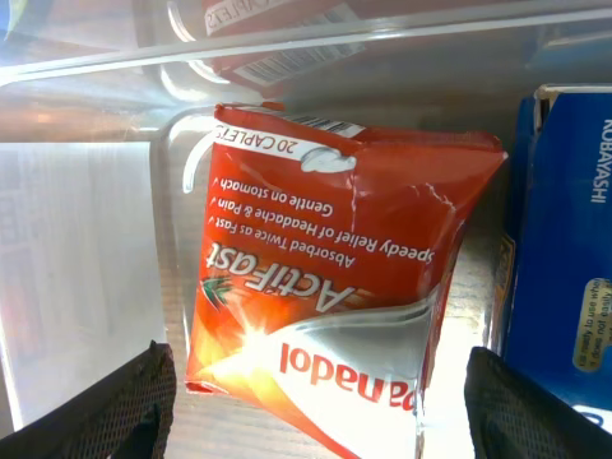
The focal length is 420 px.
In the real scene, the surface at (249, 307) and the surface at (608, 304) are separated by 8 centimeters, point to point.
For the surface at (291, 307) versus the surface at (199, 19), closer to the camera is the surface at (291, 307).
The camera is separated from the surface at (492, 262) by 12 centimeters.
Seen from the camera, the surface at (418, 47) lies at a depth of 12 centimeters.
Measured from the camera, the surface at (5, 166) is 10 centimeters away.
The surface at (249, 307) sits 10 centimeters from the camera.
Going straight from the surface at (418, 47) to the surface at (199, 19) covers 7 centimeters.
